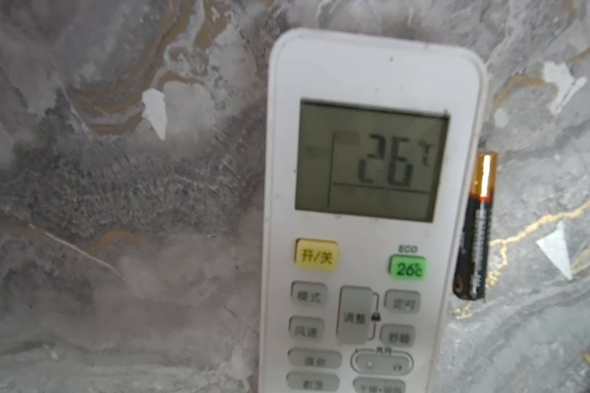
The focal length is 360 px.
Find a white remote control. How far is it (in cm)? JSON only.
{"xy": [374, 115], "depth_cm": 9.1}
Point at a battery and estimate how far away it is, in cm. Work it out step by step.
Pixel: (473, 253)
Edge pixels: (468, 300), (482, 152)
Size in the image = sqrt((482 - 468)**2 + (300 - 152)**2) = 149 px
Actual size ~ 4.2 cm
Distance from the camera = focal length * actual size / size in the image = 360 * 4.2 / 149 = 10.1 cm
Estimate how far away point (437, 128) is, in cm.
9.3
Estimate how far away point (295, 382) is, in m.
0.110
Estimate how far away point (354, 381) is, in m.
0.112
